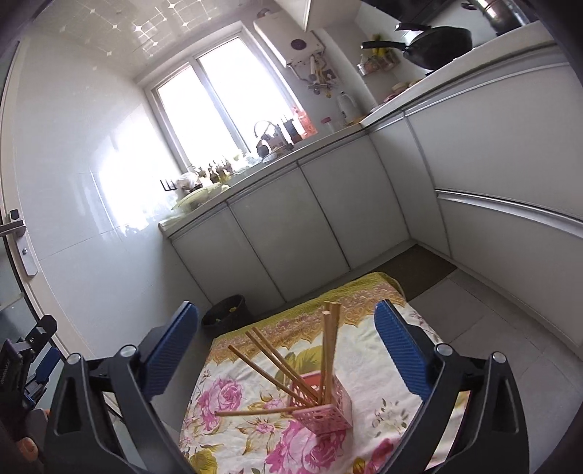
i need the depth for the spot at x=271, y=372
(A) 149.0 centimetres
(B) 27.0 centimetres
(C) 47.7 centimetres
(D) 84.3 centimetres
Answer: C
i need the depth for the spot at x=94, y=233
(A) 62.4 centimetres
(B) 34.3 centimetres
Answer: A
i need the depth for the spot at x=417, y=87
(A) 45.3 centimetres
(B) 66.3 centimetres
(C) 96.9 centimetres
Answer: A
